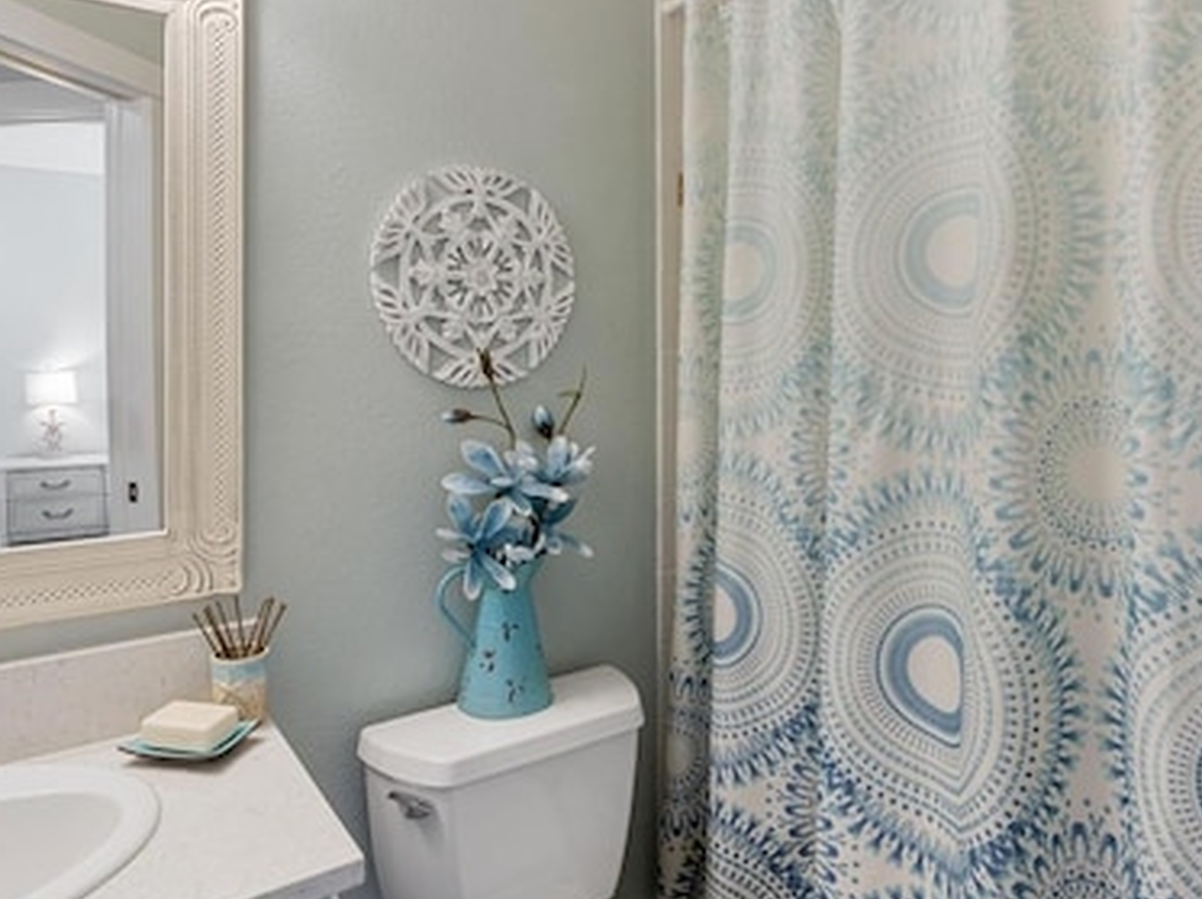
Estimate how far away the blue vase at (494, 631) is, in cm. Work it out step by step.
Opposite edges: (465, 569), (483, 720)
Physical size across the view ≈ 24.3 cm
Size in the image = √((483 - 465)² + (720 - 569)²) = 152 px
Focal length ≈ 920 px
Distance from the camera = focal length · physical size / size in the image = 920 · 24.3 / 152 = 147.1 cm
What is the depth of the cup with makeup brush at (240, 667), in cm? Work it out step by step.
Opposite edges: (259, 601), (259, 724)
Physical size across the view ≈ 17.2 cm
Size in the image = 724 - 601 = 123 px
Distance from the camera = focal length · physical size / size in the image = 920 · 17.2 / 123 = 128.7 cm
